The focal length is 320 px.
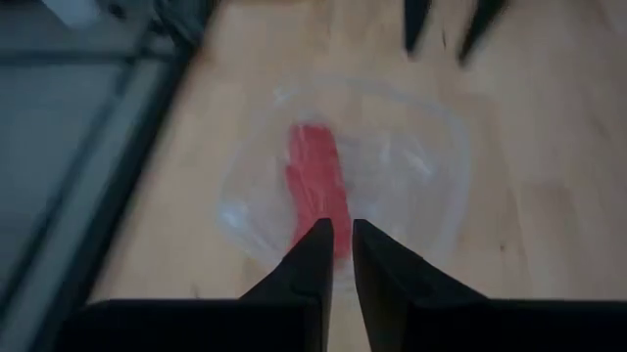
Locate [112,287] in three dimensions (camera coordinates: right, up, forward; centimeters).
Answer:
(-17.2, -9.2, 26.6)

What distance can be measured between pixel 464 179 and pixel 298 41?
25.2cm

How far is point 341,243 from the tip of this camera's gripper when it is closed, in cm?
12.7

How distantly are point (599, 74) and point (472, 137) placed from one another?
0.145m

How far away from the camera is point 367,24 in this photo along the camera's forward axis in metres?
0.383

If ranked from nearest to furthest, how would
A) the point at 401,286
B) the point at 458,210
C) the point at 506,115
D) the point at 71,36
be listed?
1. the point at 401,286
2. the point at 458,210
3. the point at 506,115
4. the point at 71,36

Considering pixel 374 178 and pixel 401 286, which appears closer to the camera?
pixel 401 286

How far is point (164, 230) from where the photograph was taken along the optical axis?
28.5 centimetres

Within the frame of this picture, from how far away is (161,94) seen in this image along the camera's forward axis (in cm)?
34.8

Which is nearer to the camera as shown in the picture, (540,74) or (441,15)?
(540,74)

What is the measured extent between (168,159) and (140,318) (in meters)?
0.318

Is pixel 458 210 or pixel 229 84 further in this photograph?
pixel 229 84

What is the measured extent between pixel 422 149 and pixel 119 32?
2143mm

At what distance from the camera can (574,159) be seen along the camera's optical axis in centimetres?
26.6

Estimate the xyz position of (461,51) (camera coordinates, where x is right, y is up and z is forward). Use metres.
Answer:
(0.071, 0.062, 0.154)

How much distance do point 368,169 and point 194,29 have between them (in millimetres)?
283

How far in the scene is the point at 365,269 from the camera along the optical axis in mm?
89

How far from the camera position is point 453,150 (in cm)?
28.6

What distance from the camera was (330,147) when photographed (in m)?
0.277

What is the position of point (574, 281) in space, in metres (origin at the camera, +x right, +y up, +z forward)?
(0.184, -0.073, 0.223)

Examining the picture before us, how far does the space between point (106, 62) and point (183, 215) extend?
1.868m

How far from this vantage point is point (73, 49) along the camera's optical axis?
180.9 cm

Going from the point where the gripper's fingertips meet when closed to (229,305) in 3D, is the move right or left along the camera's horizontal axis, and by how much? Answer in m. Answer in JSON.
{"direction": "left", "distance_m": 0.020}

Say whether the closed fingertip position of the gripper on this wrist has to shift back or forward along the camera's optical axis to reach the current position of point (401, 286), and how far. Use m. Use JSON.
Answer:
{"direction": "back", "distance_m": 0.046}

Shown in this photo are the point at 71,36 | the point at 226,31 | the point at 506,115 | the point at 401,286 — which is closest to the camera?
the point at 401,286

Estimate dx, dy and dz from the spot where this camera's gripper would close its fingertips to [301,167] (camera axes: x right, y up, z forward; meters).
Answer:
(-0.022, 0.028, 0.155)

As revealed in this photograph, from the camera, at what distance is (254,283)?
0.253 m
